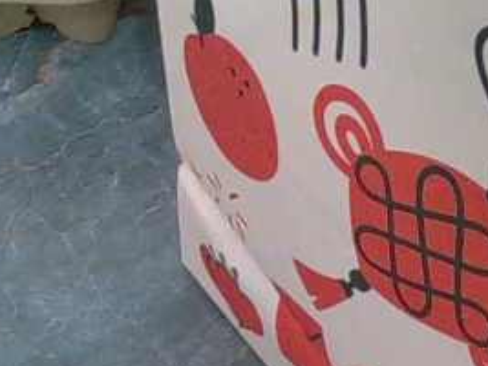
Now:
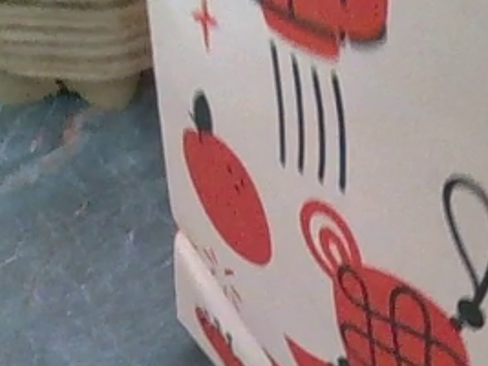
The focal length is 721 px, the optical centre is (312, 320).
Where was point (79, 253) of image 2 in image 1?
[59, 199]
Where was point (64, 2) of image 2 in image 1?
out of view
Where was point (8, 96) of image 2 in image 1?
out of view
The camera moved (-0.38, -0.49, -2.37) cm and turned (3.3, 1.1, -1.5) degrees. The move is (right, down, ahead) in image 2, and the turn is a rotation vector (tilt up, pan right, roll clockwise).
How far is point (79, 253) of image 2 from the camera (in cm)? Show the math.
Same point in image 1: (59, 199)
Lens distortion: small
Without the rotation = (59, 199) rotated by (-3.3, -1.1, 1.5) degrees = (48, 234)
Parallax in x = 48 - 79 = -31 px
Pixels from centre = 48 - 312 = -264 px
Depth = (focal length * move right - pixels from centre * move ahead) / parallax = (721 * (-0.38) - (-264) * (-2.37)) / (-31) = (-273.98 - 625.68) / (-31) = -899.66 / (-31) = 29.0 cm
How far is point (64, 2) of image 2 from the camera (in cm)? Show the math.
Same point in image 1: out of view, so can't triangulate
Estimated depth: about 25.4 cm
